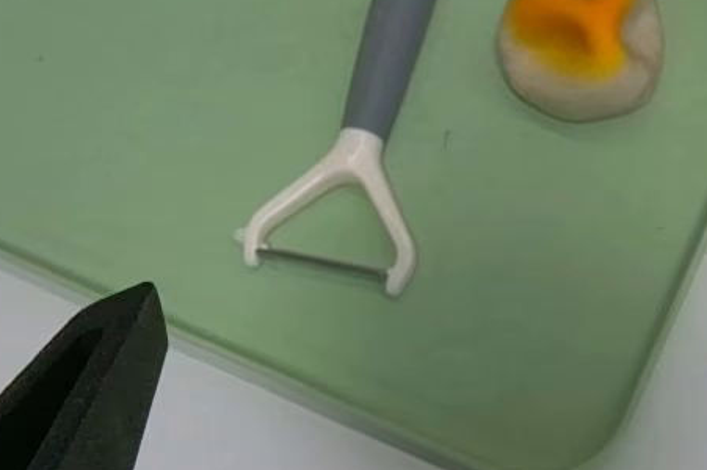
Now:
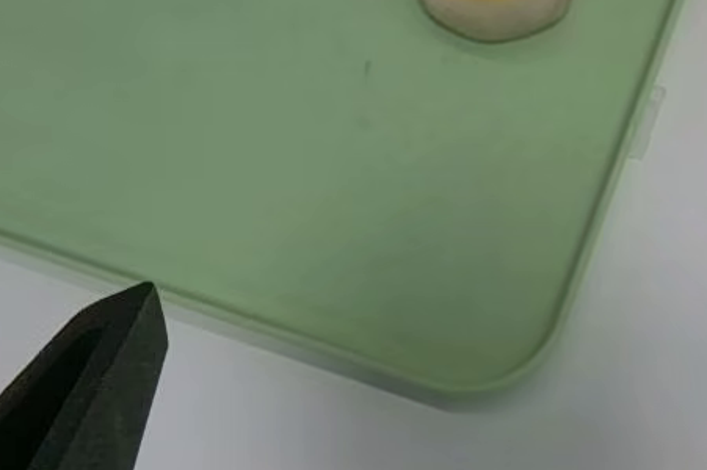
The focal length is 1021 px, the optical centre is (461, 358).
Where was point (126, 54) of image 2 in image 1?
[207, 103]
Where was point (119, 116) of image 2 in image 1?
[197, 167]
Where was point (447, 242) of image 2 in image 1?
[517, 324]
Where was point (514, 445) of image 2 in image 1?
out of view
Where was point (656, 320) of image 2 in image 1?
out of view
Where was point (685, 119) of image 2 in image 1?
out of view
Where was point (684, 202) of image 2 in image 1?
out of view
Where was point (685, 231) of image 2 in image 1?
out of view
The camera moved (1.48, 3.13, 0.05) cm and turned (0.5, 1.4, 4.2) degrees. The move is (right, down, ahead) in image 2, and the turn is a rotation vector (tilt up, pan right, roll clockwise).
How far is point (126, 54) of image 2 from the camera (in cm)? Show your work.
Same point in image 1: (207, 103)
Lens distortion: small
With the camera's turn undone = (207, 103) rotated by (-0.5, -1.4, -4.2) degrees = (163, 131)
Shift in y = 131 - 54 = 77 px
Pixels from centre = 131 - 358 = -227 px
Depth = (focal length * move down - pixels from centre * move ahead) / shift = (1021 * 3.13 - (-227) * 0.05) / 77 = (3195.73 - (-11.35)) / 77 = 3207.08 / 77 = 41.7 cm
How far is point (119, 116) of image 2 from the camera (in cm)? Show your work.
Same point in image 1: (197, 167)
Lens distortion: small
With the camera's turn undone = (197, 167) rotated by (-0.5, -1.4, -4.2) degrees = (158, 196)
Shift in y = 196 - 116 = 80 px
Pixels from centre = 196 - 358 = -162 px
Depth = (focal length * move down - pixels from centre * move ahead) / shift = (1021 * 3.13 - (-162) * 0.05) / 80 = (3195.73 - (-8.1)) / 80 = 3203.83 / 80 = 40.0 cm
